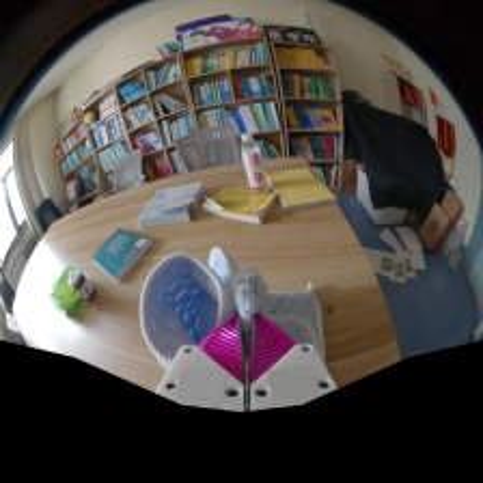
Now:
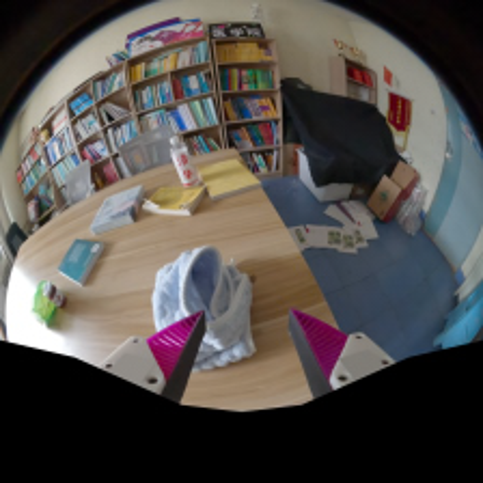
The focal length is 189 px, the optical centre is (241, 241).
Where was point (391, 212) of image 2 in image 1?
[438, 243]
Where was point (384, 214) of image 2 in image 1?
[433, 245]
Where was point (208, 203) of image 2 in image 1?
[279, 213]
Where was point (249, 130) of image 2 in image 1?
[310, 140]
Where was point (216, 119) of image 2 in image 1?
[279, 126]
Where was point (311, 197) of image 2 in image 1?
[367, 218]
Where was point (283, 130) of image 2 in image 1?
[344, 145]
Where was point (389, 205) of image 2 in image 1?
[438, 236]
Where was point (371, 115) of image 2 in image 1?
[424, 138]
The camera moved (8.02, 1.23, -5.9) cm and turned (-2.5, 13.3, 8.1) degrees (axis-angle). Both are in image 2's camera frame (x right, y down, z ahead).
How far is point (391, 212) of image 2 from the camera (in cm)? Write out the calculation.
Match in image 1: (438, 243)
Lens distortion: too large to triangulate
Estimated depth ≈ 133.4 cm
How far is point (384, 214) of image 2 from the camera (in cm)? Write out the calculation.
Match in image 1: (433, 245)
Lens distortion: too large to triangulate
Estimated depth ≈ 134.8 cm
